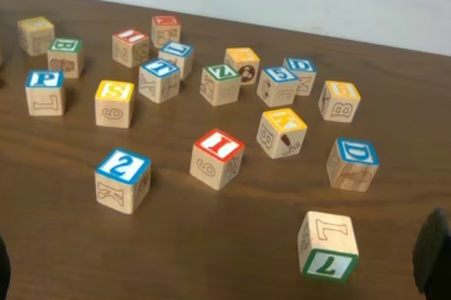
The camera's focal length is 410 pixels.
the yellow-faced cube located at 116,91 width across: 3 cm.
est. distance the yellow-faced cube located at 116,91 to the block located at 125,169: 10 cm.
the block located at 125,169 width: 4 cm.
